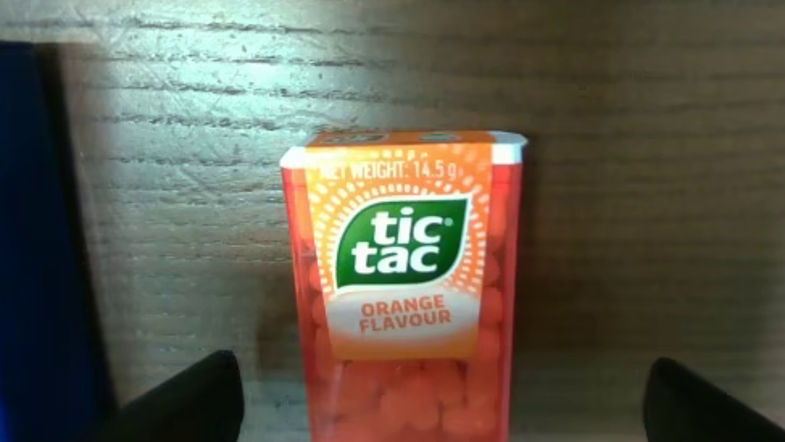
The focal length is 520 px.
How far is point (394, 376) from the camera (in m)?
0.088
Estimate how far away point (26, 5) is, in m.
0.086
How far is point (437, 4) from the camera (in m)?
0.090
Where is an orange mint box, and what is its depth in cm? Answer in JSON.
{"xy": [402, 197], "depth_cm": 8.0}
